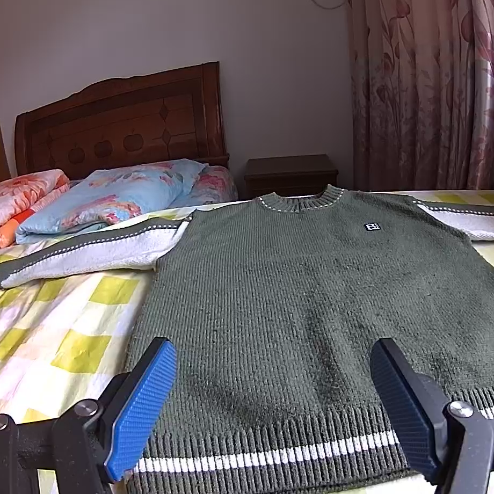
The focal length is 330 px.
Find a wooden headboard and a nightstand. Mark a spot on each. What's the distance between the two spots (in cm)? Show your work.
Wooden headboard: at (118, 124), depth ≈ 169.5 cm
Nightstand: at (290, 175), depth ≈ 161.9 cm
Gap in the image plane ≈ 106.3 cm
Depth gap = 169.5 - 161.9 = 7.6 cm
Distance = sqrt(gap in the image plane^2 + depth gap^2) = sqrt(106.3^2 + 7.6^2) = 106.6 cm
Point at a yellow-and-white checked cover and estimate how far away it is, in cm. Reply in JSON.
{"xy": [11, 349], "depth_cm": 27.4}
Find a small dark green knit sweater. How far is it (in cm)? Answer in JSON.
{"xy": [322, 306], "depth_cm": 32.0}
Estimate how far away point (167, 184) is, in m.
1.227
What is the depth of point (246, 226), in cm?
49.8
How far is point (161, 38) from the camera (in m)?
1.568
